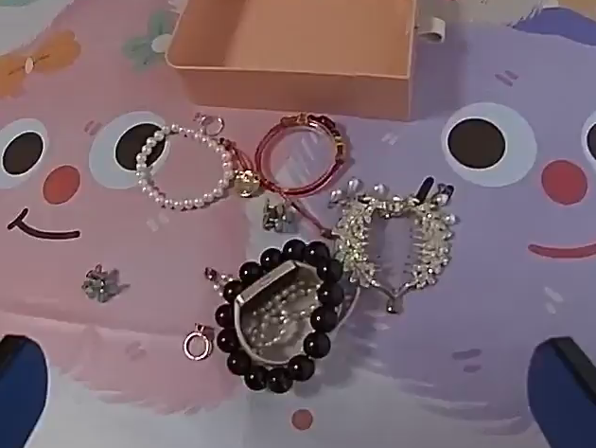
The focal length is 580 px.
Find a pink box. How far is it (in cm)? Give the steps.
Position in the image: (277, 30)
Endpoints: (178, 24), (413, 35)
Size in the image = √((413 − 178)² + (35 − 24)²) = 235 px
True size ≈ 18.5 cm
Depth = focal length × true size ÷ size in the image = 580 × 18.5 ÷ 235 = 45.7 cm
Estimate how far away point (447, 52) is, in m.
0.427
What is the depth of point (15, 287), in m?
0.392
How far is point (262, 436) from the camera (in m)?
0.316
